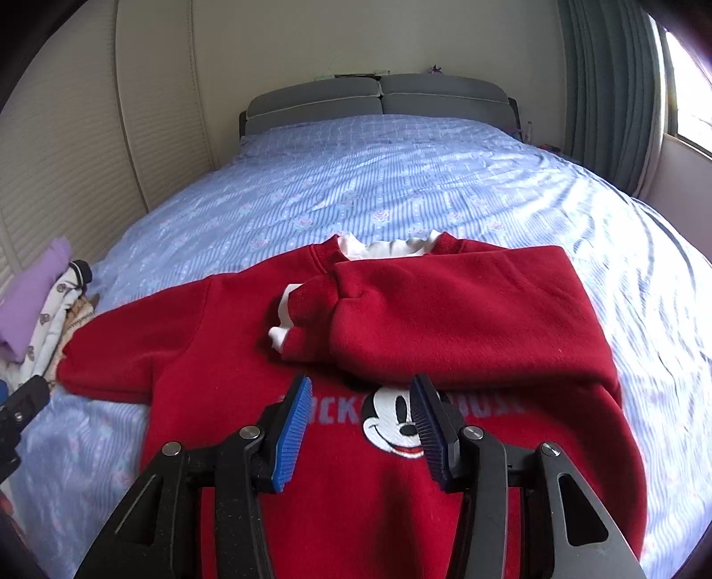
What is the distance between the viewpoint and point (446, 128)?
1.064 metres

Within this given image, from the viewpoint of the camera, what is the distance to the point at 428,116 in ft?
4.366

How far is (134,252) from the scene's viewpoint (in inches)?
16.71

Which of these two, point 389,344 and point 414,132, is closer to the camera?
point 389,344

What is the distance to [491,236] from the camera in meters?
0.303

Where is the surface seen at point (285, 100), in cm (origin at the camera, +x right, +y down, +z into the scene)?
(-48.6, -134.6, 137.4)

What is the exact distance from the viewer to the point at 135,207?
107.9 cm

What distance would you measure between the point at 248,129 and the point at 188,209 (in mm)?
1324

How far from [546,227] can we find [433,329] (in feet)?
0.952

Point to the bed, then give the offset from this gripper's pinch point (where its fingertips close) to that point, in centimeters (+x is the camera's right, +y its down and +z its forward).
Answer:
(400,178), offset (7.8, -28.6, 36.1)

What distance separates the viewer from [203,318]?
9.18 inches

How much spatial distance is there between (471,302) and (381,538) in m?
0.179

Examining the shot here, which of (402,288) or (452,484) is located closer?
(452,484)

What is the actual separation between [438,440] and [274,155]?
3.988 feet

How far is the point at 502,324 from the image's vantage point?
18.7cm

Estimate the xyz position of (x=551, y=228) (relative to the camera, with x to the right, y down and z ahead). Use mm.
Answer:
(282, -114, 322)

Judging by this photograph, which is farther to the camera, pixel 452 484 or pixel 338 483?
pixel 338 483

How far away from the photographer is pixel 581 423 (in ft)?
0.422
